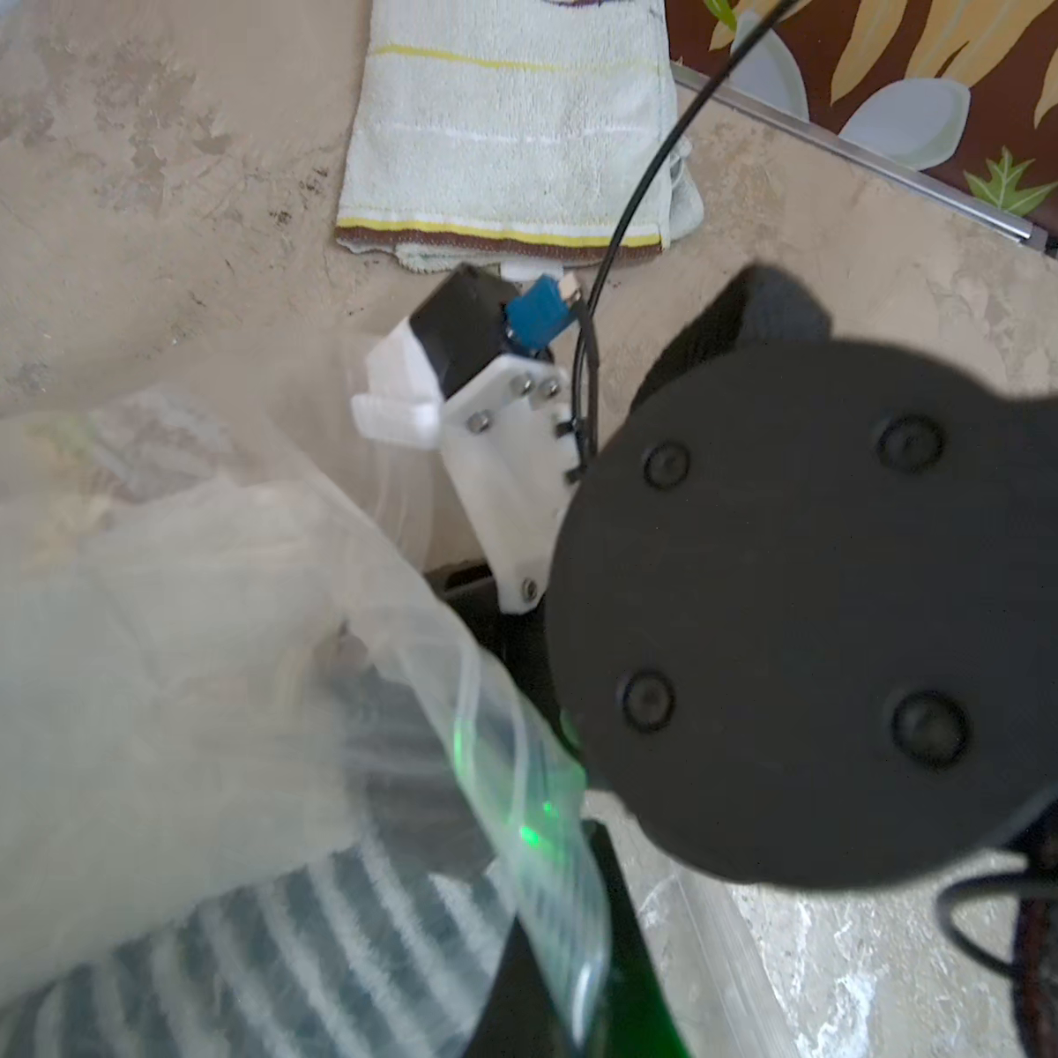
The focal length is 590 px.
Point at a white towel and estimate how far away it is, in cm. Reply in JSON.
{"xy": [517, 97], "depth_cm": 33.0}
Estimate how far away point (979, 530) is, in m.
0.06
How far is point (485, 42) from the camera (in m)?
0.34
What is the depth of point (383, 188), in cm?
31.0
